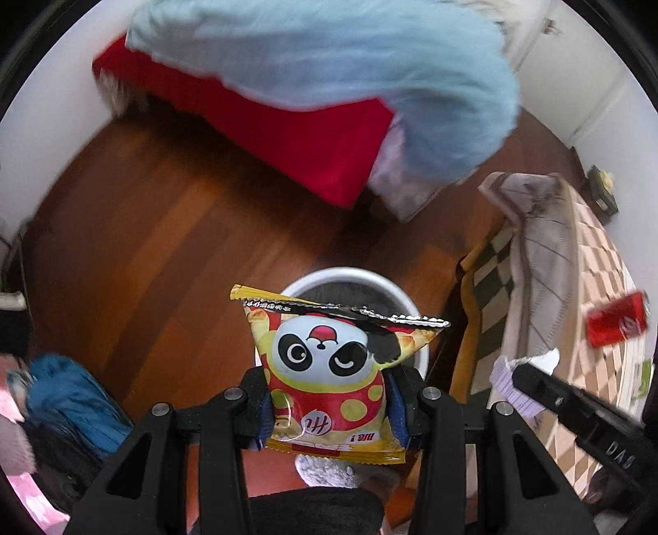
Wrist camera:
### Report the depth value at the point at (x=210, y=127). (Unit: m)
0.789

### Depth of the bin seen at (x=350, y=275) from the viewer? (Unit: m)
0.375

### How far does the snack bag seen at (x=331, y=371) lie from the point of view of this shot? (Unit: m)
0.086

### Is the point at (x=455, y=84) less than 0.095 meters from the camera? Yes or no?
no

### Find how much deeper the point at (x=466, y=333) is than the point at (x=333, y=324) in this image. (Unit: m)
0.367

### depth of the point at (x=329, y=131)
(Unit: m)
0.447

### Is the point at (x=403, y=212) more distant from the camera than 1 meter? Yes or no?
no

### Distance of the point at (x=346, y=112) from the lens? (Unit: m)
0.389

